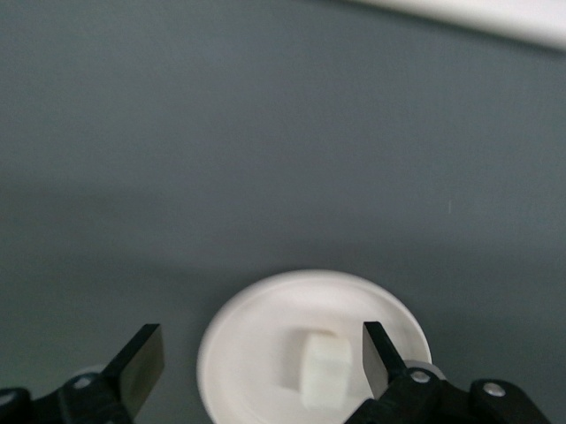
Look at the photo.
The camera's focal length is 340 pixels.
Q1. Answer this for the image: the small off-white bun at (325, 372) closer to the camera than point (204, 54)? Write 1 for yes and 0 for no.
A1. 0

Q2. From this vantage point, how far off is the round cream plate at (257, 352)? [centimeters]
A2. 30.5 centimeters

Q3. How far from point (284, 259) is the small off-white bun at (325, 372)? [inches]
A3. 4.3 inches

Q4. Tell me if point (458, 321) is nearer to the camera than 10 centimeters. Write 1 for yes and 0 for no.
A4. 0

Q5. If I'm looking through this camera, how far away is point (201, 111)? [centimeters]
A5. 27.1 centimeters

